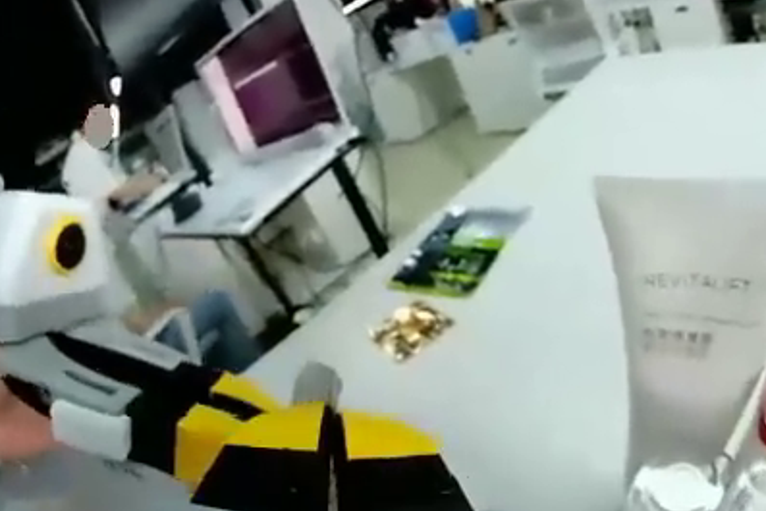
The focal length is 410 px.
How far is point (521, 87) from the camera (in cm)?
247.8
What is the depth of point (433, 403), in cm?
28.0
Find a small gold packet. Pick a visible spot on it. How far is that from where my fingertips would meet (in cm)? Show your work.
Where the fingertips would meet: at (371, 386), depth: about 12.8 cm
Small gold packet: at (413, 324), depth: about 37.5 cm
Ahead = object depth - fingertip depth = 37.5 - 12.8 = 24.7 cm
Right of the fingertips: about 6.1 cm
Down from the fingertips: about 4.5 cm
Distance = sqrt(ahead^2 + right^2 + down^2) = sqrt(24.7^2 + 6.1^2 + 4.5^2) = 25.8 cm
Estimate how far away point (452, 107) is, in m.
3.654
